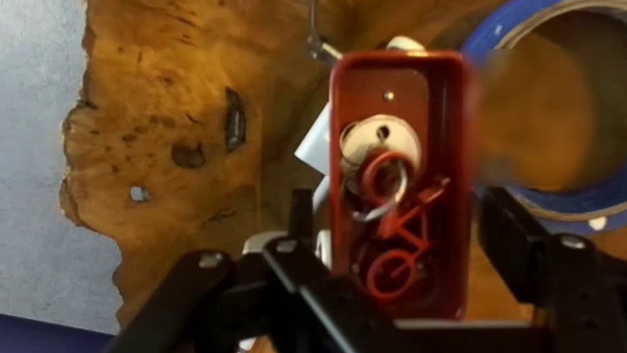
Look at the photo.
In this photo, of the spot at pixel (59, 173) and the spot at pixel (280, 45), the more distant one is the spot at pixel (59, 173).
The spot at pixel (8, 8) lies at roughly 8 inches from the camera.
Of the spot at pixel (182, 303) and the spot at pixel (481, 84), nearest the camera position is the spot at pixel (182, 303).
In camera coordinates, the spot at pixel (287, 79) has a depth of 8 inches.
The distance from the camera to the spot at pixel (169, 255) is 8 inches.
